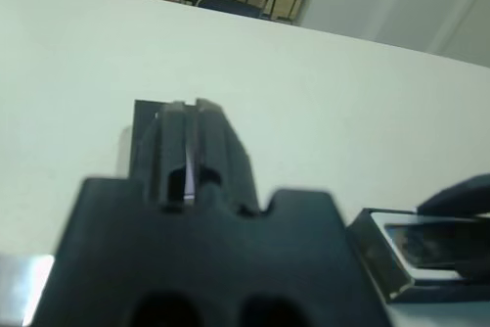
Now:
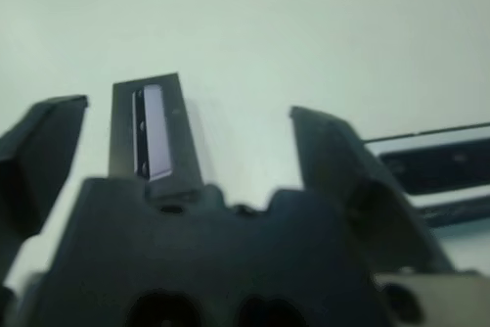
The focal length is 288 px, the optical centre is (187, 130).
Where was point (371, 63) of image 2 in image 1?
[362, 144]
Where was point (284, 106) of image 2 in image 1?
[289, 162]
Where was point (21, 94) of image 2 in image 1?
[25, 87]
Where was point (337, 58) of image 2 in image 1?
[334, 133]
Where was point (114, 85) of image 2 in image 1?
[136, 101]
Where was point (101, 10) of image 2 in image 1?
[118, 34]
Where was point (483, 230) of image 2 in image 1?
[465, 311]
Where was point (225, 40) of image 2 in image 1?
[235, 92]
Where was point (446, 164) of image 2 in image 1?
[439, 243]
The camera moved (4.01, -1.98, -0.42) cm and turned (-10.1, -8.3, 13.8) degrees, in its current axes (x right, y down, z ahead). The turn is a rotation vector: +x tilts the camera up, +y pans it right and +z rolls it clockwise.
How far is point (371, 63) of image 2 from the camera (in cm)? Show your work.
Same point in image 1: (362, 144)
Lens distortion: small
Corrected for the turn = (362, 144) rotated by (10.1, 8.3, -13.8) degrees = (421, 39)
Parallax in x = 421 − 371 = 50 px
Pixels from centre = 421 − 187 = 234 px
Depth = (focal length × move right − pixels from centre × move ahead) / parallax = (288 × 4.01 − 234 × (-0.42)) / 50 = (1154.88 − (-98.28)) / 50 = 1253.16 / 50 = 25.1 cm
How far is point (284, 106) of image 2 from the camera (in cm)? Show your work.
Same point in image 1: (289, 162)
Lens distortion: small
Corrected for the turn = (289, 162) rotated by (10.1, 8.3, -13.8) degrees = (338, 80)
Parallax in x = 338 − 284 = 54 px
Pixels from centre = 338 − 187 = 151 px
Depth = (focal length × move right − pixels from centre × move ahead) / parallax = (288 × 4.01 − 151 × (-0.42)) / 54 = (1154.88 − (-63.42)) / 54 = 1218.3 / 54 = 22.6 cm
